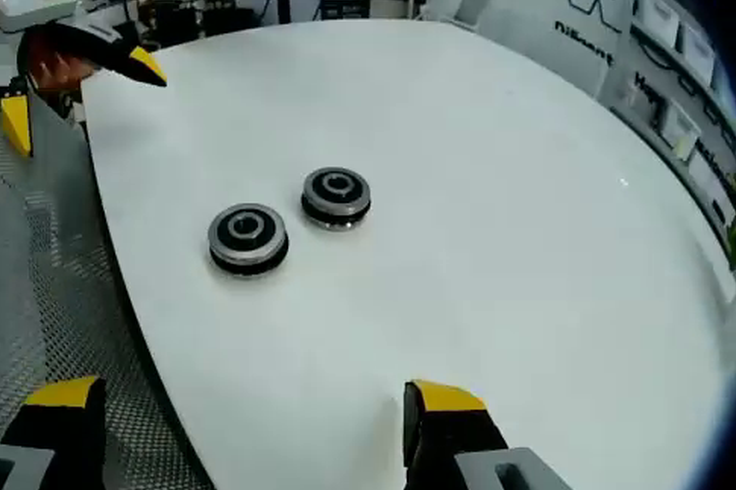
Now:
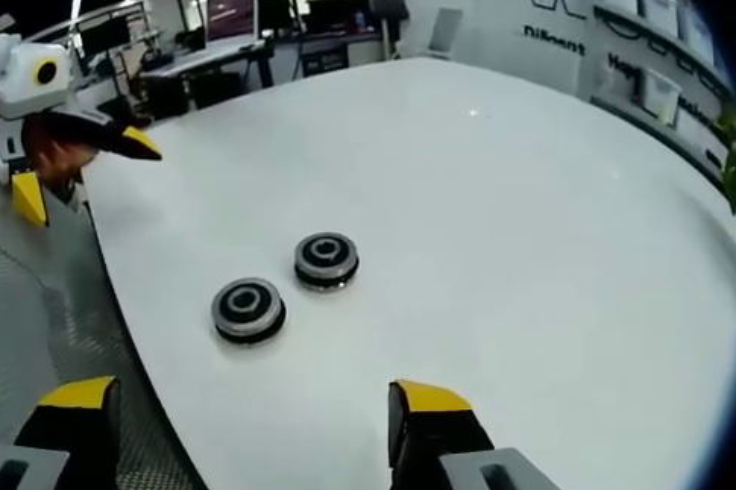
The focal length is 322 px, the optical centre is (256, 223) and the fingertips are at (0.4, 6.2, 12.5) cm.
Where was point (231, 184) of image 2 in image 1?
[239, 110]
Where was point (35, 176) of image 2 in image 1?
[25, 99]
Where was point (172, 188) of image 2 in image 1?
[174, 110]
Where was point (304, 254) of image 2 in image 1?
[314, 186]
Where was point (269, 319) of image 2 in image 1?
[270, 250]
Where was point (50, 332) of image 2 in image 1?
[32, 251]
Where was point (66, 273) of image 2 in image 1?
[53, 193]
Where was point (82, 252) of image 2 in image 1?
[73, 169]
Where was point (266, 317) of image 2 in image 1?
[268, 248]
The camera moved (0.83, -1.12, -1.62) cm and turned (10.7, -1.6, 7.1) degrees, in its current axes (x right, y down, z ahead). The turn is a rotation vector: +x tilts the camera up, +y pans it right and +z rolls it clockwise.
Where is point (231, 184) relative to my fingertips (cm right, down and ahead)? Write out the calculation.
In image 1: (239, 110)
Lens distortion: small
Without the rotation = (239, 110) rotated by (-10.7, 1.6, -7.1) degrees = (239, 176)
Shift in x = 239 - 231 = 8 px, too small to triangulate
Depth ≈ 33.1 cm
Right of the camera = (x - centre x) × depth / focal length = (231 - 256) × 33.1 / 322 = -2.6 cm
Down from the camera = (y - centre y) × depth / focal length = (184 - 223) × 33.1 / 322 = -4.0 cm
From the fingertips = (right, down, depth) - fingertips = (-2.6, -4.0, 33.1) - (0.4, 6.2, 12.5) = (-3.0, -10.2, 20.6) cm
Between the fingers? no
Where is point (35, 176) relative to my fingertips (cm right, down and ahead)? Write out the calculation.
In image 1: (25, 99)
Lens distortion: too large to triangulate
Depth ≈ 19.6 cm
Right of the camera ≈ -16.3 cm
Down from the camera ≈ -3.5 cm
From the fingertips = (right, down, depth) - fingertips = (-16.3, -3.5, 19.6) - (0.4, 6.2, 12.5) = (-16.7, -9.7, 7.1) cm
Between the fingers? no
